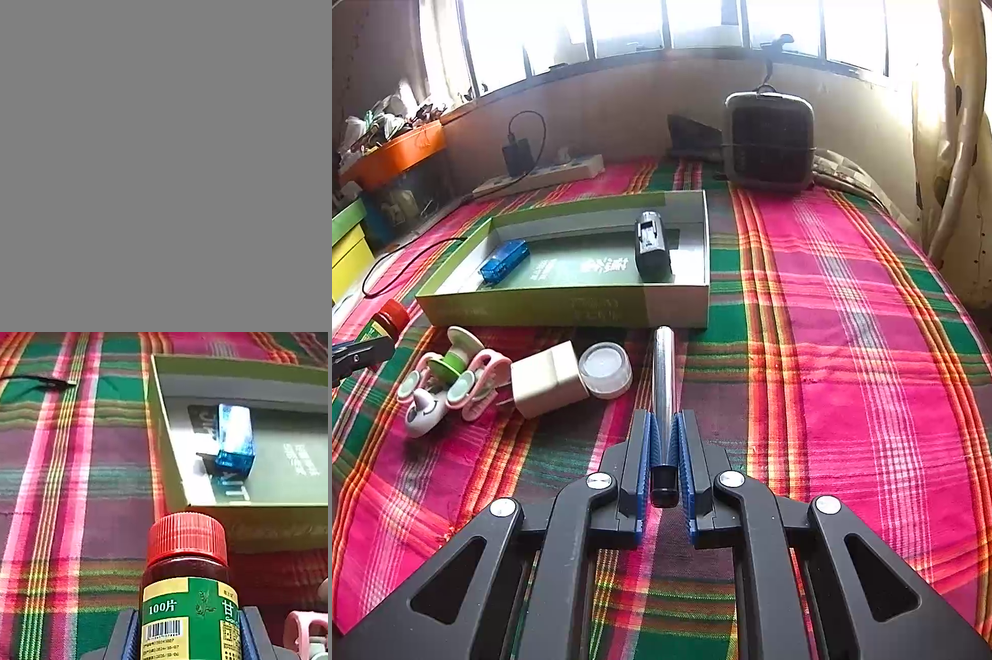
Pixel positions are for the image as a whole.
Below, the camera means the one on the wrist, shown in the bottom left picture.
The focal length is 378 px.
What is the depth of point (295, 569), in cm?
18.7
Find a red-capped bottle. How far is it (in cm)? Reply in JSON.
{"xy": [191, 613], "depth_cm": 10.0}
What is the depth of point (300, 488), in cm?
22.5
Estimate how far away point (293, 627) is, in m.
0.151
